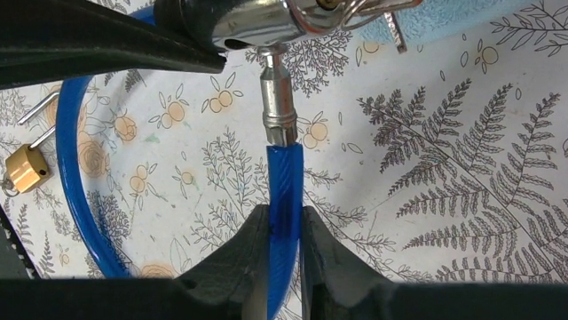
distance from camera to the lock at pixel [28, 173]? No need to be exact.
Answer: 11 inches
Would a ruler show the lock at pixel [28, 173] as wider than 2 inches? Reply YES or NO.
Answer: NO
